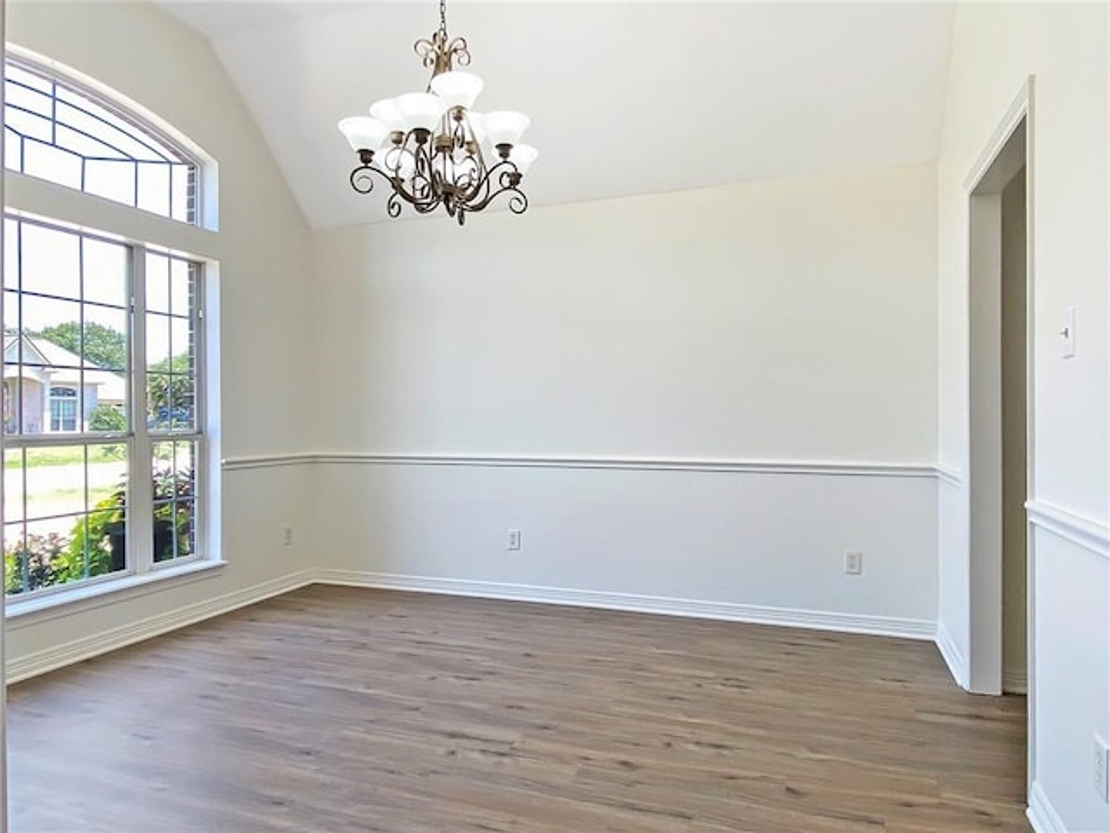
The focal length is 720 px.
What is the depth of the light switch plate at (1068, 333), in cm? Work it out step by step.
Endpoints: (1068, 308), (1068, 358)
Real size ≈ 13.0 cm
Size in the image = 358 − 308 = 50 px
Depth = focal length × real size / size in the image = 720 × 13.0 / 50 = 187.2 cm
